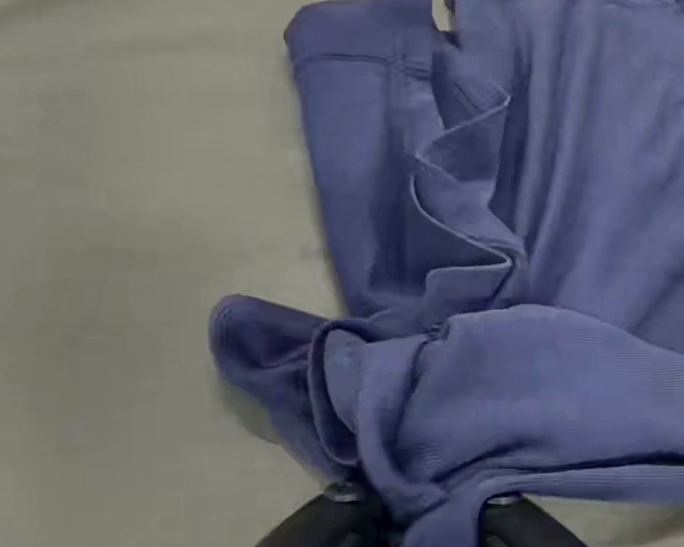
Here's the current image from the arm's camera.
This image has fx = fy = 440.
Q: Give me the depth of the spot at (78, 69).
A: Roughly 17.4 cm
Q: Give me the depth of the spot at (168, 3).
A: Roughly 19.5 cm
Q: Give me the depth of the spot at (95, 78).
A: Roughly 17.3 cm
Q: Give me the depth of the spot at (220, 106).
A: Roughly 16.9 cm
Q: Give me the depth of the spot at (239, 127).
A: Roughly 16.7 cm
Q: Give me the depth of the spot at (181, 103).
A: Roughly 16.8 cm
